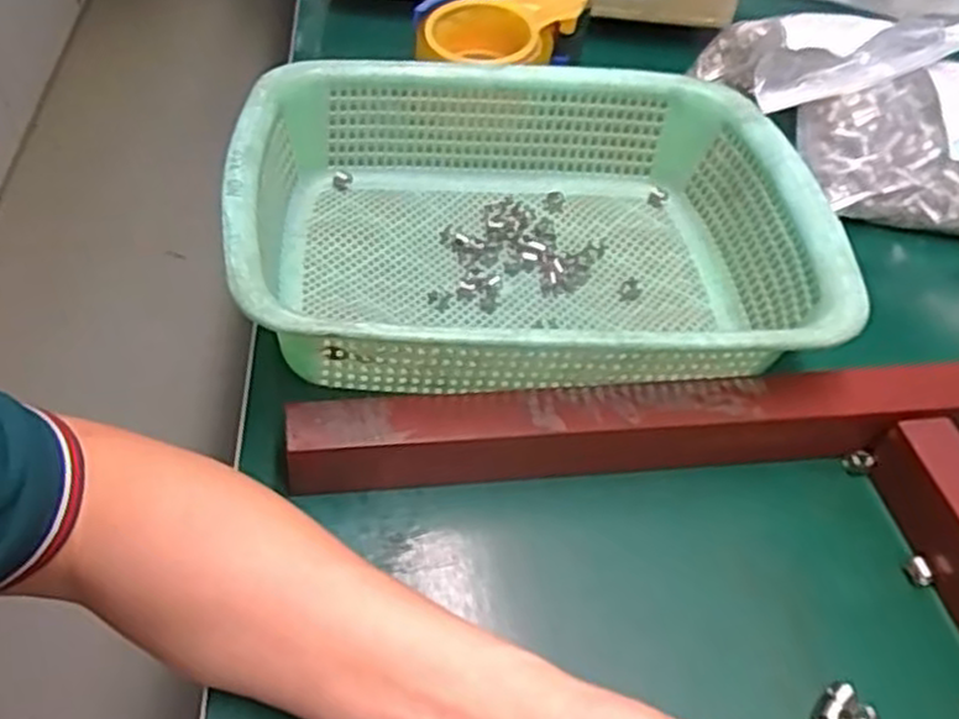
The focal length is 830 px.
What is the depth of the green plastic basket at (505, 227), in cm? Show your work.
Endpoints: (219, 223), (842, 223)
True span ≈ 33.3 cm
Apparent span = 842 - 219 = 623 px
Depth = focal length * true span / apparent span = 830 * 33.3 / 623 = 44.4 cm
